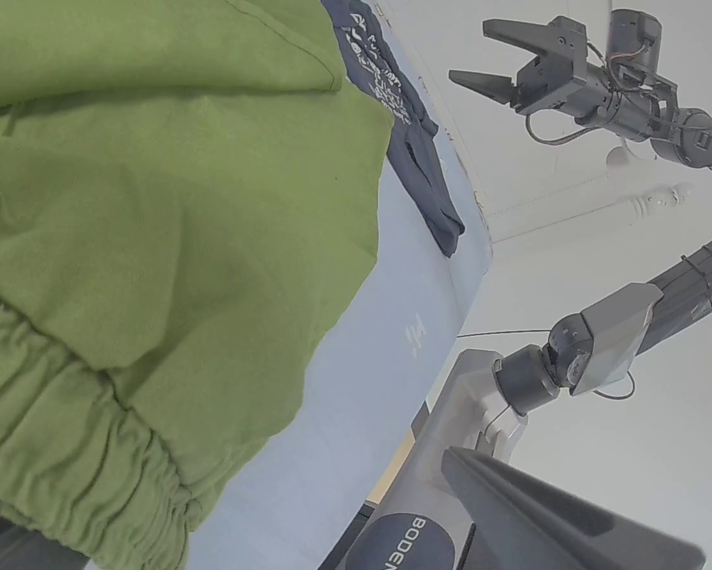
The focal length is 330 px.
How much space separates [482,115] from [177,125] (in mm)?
885

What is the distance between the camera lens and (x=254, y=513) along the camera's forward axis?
5.27 inches

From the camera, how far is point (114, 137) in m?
0.122

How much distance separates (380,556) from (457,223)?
1.608 ft

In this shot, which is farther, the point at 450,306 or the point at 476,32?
the point at 476,32

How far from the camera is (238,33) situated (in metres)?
0.182

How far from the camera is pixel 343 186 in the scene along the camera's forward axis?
0.277 meters

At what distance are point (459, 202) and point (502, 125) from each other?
0.301 metres

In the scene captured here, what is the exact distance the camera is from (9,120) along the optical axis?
2.98 inches

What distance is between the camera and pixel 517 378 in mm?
413

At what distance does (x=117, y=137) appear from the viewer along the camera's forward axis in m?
0.124

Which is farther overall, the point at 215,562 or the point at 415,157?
the point at 415,157

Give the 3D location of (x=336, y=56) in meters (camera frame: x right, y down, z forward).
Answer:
(-0.012, -0.253, 0.325)

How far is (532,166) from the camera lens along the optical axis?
0.810 meters

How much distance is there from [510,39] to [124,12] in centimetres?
26.6

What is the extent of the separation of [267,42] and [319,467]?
29.6 centimetres

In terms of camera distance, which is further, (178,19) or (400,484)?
(400,484)

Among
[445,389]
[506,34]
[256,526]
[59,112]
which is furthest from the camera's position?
[445,389]

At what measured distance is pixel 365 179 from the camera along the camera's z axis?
315 mm

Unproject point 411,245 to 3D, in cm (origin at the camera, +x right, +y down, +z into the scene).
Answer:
(6.8, -4.8, 40.5)

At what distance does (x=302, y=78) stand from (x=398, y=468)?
0.369m

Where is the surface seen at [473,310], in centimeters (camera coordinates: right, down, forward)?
(25.1, 5.3, 70.3)

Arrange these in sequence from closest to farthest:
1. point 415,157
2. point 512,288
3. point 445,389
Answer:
point 445,389
point 415,157
point 512,288
